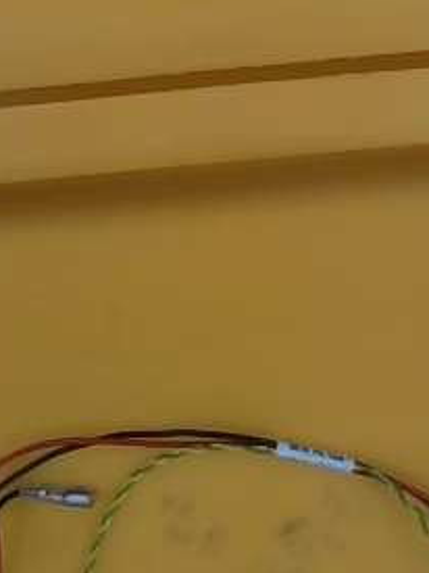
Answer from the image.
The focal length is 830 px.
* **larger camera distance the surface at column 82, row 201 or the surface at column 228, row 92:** surface at column 82, row 201
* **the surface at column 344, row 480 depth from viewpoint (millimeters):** 251
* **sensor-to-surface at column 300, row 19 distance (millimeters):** 161
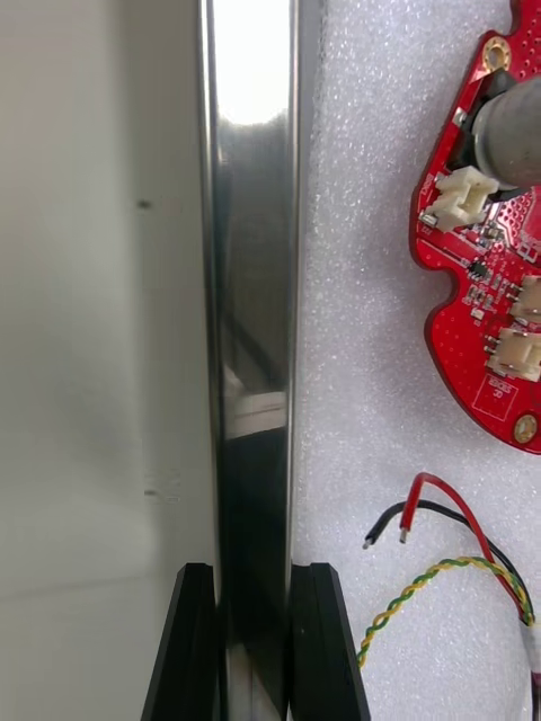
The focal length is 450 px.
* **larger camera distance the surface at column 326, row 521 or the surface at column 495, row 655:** surface at column 495, row 655
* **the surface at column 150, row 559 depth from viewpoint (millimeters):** 113
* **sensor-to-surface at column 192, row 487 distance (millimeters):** 109
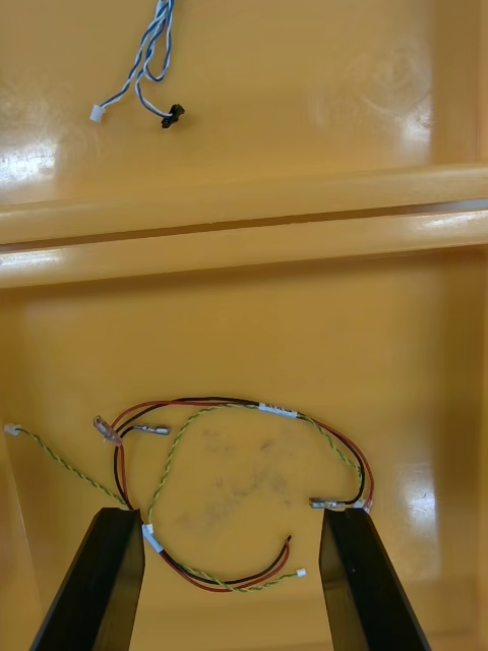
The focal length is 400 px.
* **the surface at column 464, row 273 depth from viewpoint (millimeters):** 238
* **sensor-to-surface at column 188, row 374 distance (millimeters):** 243
